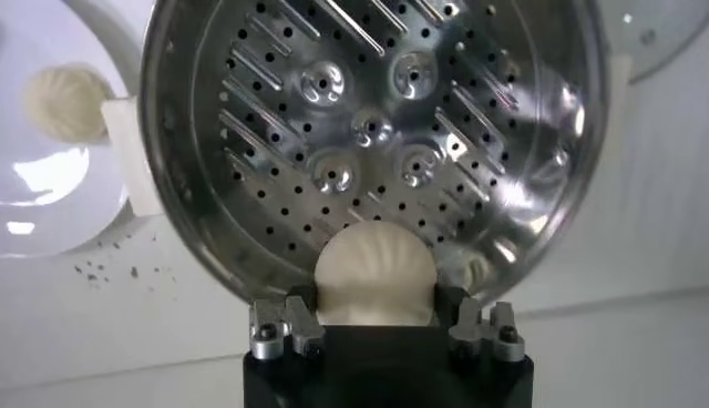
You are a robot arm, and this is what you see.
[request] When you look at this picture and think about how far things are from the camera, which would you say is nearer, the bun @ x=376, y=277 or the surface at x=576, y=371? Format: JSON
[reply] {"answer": "bun @ x=376, y=277"}
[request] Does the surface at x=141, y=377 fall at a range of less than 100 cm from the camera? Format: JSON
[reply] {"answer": true}
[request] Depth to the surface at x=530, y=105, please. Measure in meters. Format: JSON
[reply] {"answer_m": 0.297}
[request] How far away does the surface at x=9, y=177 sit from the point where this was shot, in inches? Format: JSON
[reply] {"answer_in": 16.8}
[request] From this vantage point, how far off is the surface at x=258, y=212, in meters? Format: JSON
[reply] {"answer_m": 0.316}
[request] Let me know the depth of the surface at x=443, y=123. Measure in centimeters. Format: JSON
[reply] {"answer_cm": 30.2}
